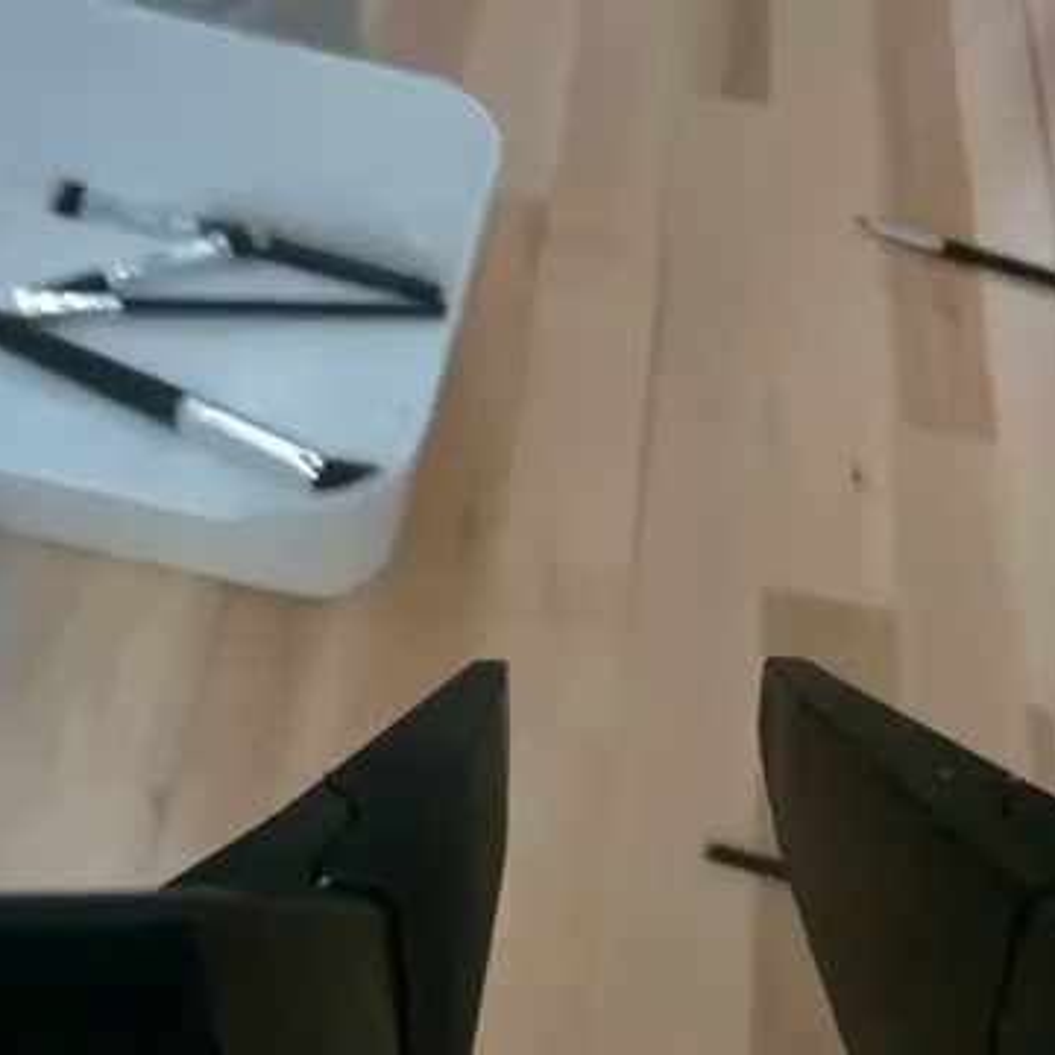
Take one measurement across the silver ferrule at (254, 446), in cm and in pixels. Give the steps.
Physical size ≈ 4.8 cm
Opposite edges: (176, 410), (320, 477)
Apparent size = √((320 − 176)² + (477 − 410)²) = 159 px
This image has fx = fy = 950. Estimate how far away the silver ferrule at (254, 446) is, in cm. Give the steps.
Distance = focal length × physical size / apparent size = 950 × 4.8 / 159 = 28.7 cm
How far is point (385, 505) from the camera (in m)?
0.229
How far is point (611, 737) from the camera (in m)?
0.281
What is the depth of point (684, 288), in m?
0.357
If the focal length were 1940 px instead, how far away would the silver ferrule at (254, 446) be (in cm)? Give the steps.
Distance = focal length × physical size / apparent size = 1940 × 4.8 / 159 = 58.6 cm
